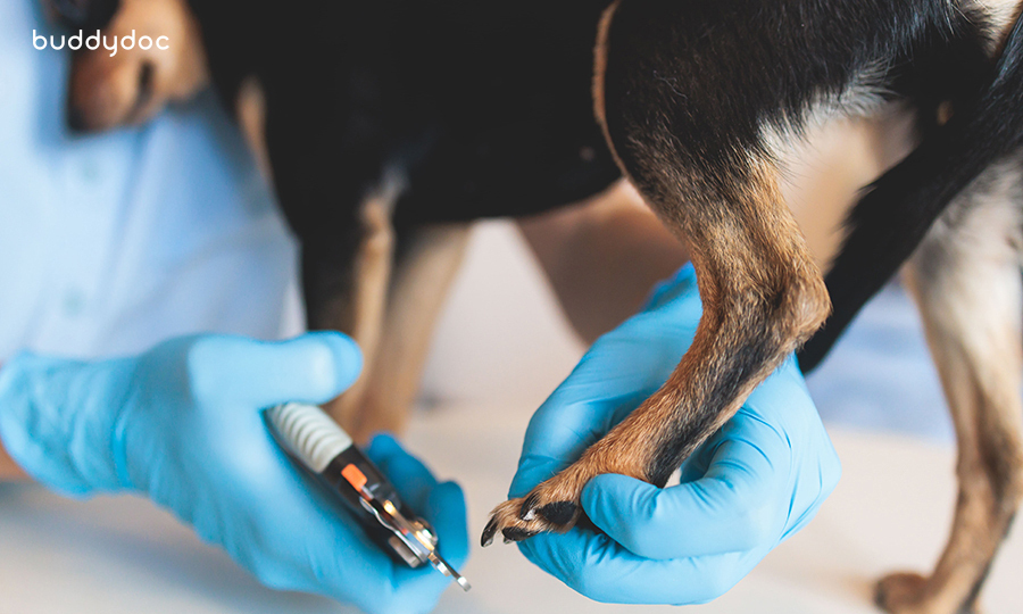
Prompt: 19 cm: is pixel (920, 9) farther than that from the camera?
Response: yes

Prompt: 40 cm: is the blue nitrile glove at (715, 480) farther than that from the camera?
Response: no

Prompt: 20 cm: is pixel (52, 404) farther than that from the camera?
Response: yes

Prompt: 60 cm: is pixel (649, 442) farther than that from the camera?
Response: no

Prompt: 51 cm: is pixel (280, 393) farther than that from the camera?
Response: no

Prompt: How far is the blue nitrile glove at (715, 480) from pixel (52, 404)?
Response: ~26.2 cm

